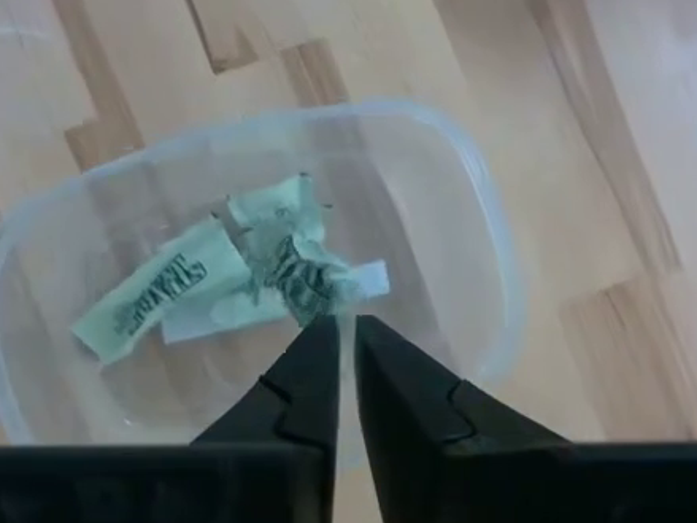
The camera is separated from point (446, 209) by 19.6 cm.
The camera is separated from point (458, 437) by 6.2 cm.
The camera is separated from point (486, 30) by 20.0 cm.
